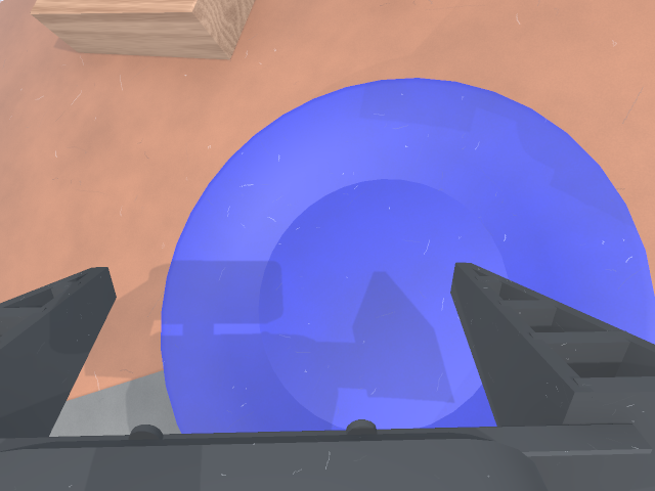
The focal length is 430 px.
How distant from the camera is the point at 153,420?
0.237 m

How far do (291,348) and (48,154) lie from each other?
0.273 metres

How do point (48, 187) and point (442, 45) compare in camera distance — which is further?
point (48, 187)

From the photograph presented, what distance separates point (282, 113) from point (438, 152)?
0.109m

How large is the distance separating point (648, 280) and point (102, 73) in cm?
39.3

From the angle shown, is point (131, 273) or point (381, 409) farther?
point (131, 273)

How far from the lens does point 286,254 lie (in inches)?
9.23

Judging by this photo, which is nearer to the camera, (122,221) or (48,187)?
(122,221)

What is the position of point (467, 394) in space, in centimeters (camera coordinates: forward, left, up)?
(18.3, -6.0, -6.4)

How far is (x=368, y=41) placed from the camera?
0.266 meters

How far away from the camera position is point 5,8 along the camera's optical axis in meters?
0.444

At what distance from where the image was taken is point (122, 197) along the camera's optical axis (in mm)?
300

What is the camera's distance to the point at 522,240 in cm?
19.0

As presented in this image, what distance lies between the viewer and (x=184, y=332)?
0.732 ft

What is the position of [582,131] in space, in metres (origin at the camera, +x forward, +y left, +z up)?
(0.205, -0.123, 0.055)

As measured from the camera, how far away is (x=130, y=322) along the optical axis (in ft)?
0.869

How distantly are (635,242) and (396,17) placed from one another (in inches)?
7.43
